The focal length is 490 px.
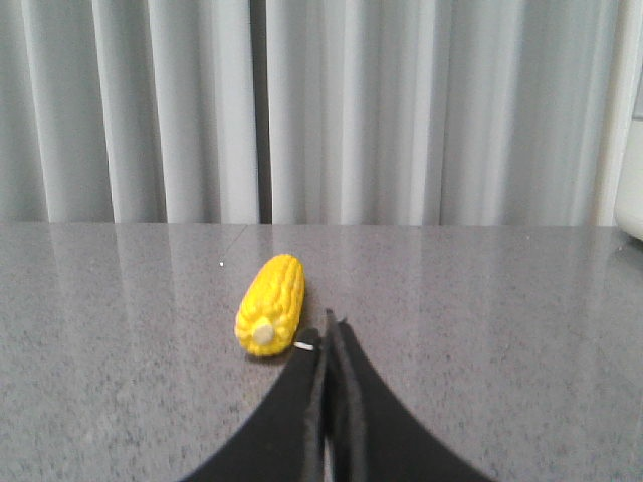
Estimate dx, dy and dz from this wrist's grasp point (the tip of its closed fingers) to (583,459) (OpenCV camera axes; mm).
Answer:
(143, 95, 158)

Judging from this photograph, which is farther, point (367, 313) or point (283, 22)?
point (283, 22)

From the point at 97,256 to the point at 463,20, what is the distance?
1.961ft

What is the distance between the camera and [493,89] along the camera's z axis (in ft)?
2.406

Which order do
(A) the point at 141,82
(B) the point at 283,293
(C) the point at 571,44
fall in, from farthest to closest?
1. (A) the point at 141,82
2. (C) the point at 571,44
3. (B) the point at 283,293

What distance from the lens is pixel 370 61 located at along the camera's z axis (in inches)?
28.41

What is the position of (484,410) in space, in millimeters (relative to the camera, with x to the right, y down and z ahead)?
(106, 115, 317)

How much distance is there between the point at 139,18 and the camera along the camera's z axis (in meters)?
0.754

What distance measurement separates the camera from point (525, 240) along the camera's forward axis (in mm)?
708

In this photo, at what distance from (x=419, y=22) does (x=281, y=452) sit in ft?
2.391

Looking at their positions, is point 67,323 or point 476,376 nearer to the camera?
point 476,376

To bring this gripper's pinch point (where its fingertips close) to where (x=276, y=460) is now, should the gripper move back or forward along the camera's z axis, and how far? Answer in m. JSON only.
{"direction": "back", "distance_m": 0.051}

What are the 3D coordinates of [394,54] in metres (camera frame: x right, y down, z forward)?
(0.112, -0.257, 0.731)

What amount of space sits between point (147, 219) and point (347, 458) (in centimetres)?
81.8

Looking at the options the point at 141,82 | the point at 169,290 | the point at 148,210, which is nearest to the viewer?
the point at 169,290

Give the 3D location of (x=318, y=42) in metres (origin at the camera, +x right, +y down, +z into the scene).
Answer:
(0.001, -0.279, 0.741)

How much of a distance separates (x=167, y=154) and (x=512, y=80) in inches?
20.94

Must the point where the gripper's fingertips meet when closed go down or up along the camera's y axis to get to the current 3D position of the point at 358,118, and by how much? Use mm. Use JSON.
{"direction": "up", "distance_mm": 196}

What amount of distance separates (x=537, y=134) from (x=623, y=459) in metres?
0.579

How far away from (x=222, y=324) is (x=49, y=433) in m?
0.163

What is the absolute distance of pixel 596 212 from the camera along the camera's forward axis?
0.783 m

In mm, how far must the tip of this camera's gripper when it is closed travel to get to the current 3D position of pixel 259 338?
254

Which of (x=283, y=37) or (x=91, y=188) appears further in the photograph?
(x=91, y=188)

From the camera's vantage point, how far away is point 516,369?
1.198 feet

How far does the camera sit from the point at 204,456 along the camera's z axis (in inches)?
10.92

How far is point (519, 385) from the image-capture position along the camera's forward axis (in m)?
0.345

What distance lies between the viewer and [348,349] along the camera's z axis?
9.9 centimetres
